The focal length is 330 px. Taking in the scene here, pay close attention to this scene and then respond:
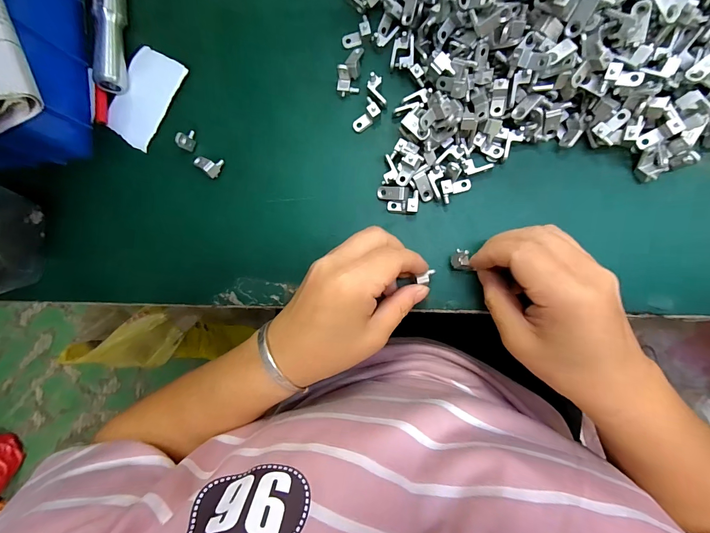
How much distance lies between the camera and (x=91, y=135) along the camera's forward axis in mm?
291

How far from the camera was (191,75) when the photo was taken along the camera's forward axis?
0.926ft

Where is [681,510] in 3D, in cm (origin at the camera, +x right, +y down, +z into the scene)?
(19.2, 14.3, 19.6)

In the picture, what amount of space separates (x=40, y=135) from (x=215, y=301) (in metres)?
0.183

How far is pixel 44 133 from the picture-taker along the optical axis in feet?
0.839

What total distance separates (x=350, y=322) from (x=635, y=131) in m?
0.230

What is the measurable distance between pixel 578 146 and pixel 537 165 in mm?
31

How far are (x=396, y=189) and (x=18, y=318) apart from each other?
5.374 ft

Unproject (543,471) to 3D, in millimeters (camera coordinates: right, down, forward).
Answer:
(109, 119, 193)

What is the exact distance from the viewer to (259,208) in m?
0.288

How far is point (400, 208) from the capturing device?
0.264m

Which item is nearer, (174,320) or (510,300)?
(510,300)

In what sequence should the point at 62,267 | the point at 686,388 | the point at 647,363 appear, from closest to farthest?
the point at 647,363, the point at 62,267, the point at 686,388

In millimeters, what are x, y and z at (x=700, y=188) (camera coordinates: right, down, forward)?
(248, -56, 242)

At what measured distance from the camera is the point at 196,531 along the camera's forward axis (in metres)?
0.149

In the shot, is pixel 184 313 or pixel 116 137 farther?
pixel 184 313

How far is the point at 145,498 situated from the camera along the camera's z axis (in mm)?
163

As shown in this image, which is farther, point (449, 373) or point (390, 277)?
point (449, 373)

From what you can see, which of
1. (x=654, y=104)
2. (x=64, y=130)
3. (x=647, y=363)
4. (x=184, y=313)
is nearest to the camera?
(x=647, y=363)

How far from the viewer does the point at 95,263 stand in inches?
12.20

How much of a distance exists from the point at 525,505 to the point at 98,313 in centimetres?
64.8

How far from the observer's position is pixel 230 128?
28.2 centimetres

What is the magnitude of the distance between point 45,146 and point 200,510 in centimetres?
29.8
